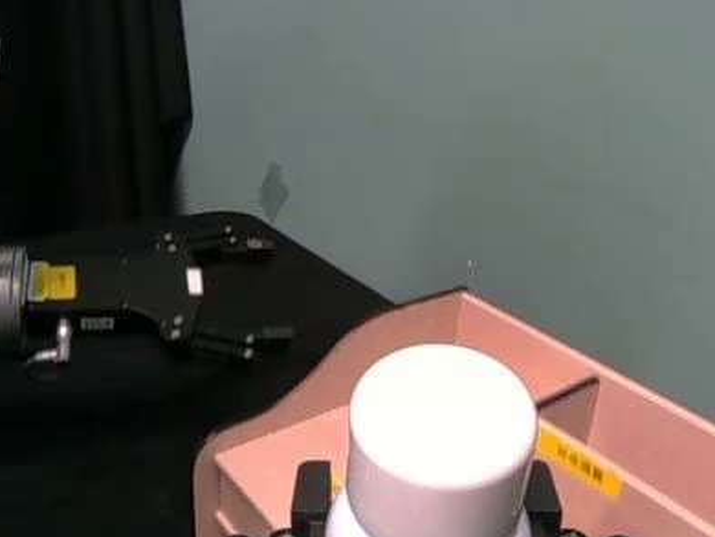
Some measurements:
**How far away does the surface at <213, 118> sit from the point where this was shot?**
98.8 centimeters

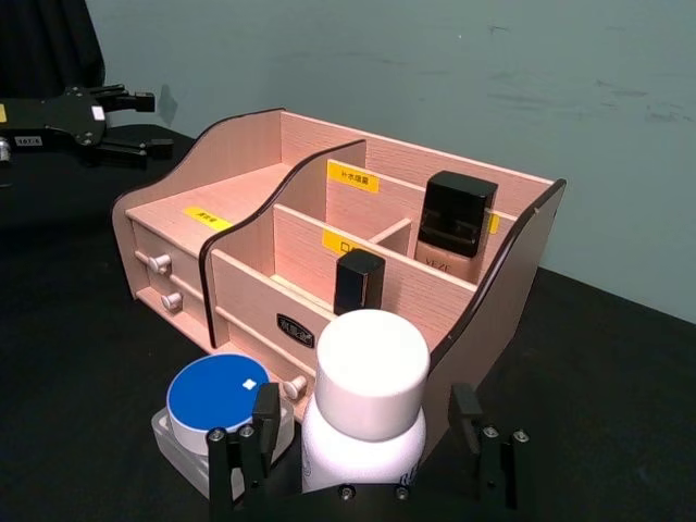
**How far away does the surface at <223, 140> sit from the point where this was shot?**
38.7 centimeters

